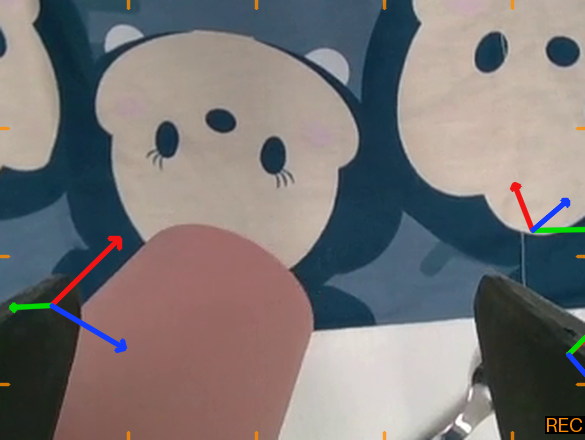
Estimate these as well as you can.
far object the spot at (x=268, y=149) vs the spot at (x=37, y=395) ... The spot at (x=268, y=149)
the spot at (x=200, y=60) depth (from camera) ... 0.34 meters
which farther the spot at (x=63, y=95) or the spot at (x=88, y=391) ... The spot at (x=63, y=95)
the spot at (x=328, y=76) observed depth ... 0.33 meters
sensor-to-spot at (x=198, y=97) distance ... 0.35 meters
